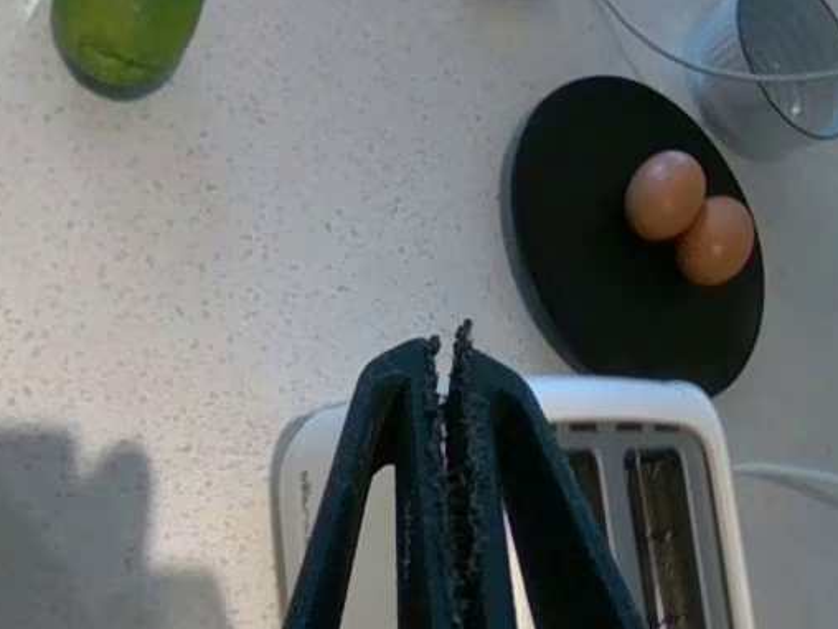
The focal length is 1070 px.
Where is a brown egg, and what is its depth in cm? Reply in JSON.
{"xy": [665, 193], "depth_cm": 58.0}
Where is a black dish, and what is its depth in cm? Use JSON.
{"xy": [635, 326], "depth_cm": 57.2}
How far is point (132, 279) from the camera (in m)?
0.46
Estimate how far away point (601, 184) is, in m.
0.59
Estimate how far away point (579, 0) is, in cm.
62.7
